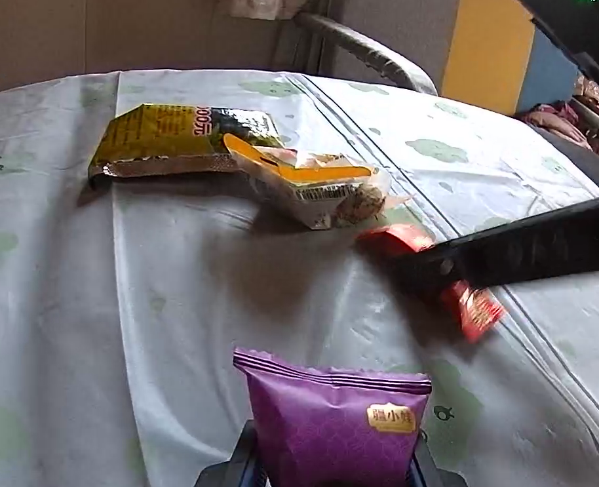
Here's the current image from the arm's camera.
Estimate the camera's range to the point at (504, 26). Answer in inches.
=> 43.4 in
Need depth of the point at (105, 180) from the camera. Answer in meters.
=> 0.214 m
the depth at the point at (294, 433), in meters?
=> 0.087 m
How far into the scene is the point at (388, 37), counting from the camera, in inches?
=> 40.8 in
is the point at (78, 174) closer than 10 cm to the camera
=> No
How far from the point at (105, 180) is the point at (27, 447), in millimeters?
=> 156 mm
